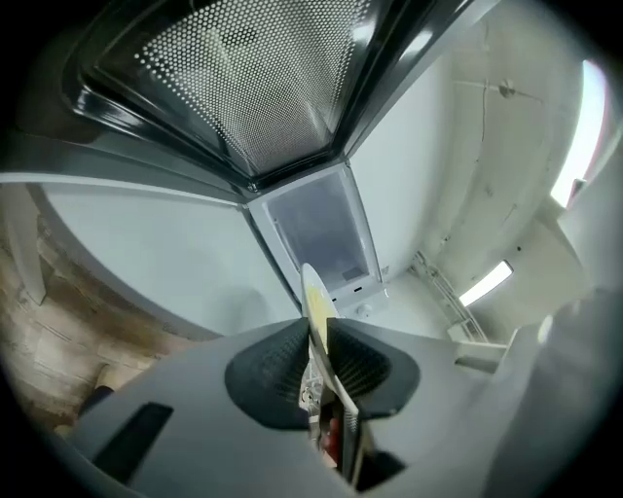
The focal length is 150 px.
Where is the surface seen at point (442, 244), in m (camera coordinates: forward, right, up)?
(2.164, 2.324, 0.078)

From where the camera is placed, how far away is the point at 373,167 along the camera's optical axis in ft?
4.478

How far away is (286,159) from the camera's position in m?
0.199

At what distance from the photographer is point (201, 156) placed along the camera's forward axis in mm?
94

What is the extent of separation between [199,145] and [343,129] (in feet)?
0.538

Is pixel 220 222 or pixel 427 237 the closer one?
pixel 220 222

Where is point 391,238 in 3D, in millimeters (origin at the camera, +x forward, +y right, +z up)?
(2357, 1343, 174)

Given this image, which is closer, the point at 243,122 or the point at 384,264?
the point at 243,122

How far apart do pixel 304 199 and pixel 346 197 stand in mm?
247

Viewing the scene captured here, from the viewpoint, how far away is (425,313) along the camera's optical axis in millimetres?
2871

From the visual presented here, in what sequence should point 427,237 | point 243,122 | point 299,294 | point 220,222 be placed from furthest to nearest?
point 427,237 → point 299,294 → point 220,222 → point 243,122

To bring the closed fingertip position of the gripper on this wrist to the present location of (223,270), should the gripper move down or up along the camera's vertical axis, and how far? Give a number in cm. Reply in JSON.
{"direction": "up", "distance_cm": 2.6}

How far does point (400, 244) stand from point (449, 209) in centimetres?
106.6

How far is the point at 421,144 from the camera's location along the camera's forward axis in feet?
4.104

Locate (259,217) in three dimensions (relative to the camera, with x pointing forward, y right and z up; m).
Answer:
(0.300, -0.116, 0.068)

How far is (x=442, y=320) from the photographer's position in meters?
2.631

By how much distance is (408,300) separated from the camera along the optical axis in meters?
3.212

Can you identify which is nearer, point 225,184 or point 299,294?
point 225,184

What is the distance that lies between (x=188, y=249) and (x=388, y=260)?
3.234 metres

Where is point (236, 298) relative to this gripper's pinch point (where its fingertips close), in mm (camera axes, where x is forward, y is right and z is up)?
(59, -106, -9)

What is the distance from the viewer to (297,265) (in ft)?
1.230

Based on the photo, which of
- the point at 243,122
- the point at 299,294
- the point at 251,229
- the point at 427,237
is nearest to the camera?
the point at 243,122

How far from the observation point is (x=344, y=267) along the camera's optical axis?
1.530ft

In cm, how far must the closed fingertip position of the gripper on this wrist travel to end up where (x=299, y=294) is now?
28.2

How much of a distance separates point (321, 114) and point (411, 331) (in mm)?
4044

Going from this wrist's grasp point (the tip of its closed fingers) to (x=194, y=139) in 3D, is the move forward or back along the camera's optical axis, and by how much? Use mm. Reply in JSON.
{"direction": "back", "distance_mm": 35}

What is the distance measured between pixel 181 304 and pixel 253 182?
201 millimetres
